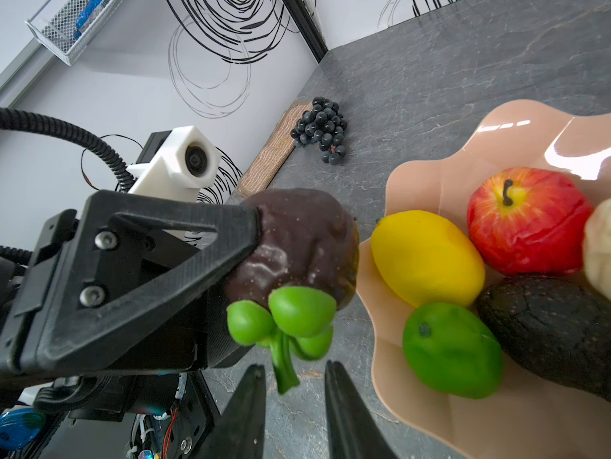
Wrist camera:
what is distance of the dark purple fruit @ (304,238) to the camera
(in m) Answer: 0.090 m.
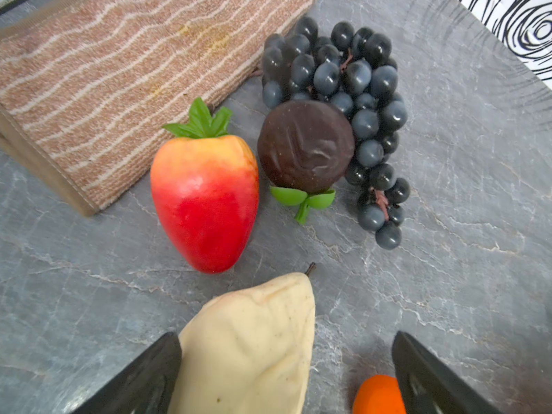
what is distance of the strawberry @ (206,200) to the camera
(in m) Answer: 0.116 m.
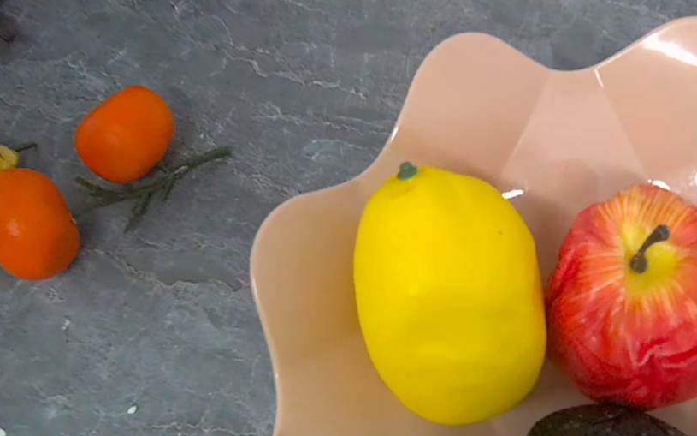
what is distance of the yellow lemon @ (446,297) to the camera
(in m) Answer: 0.160 m.
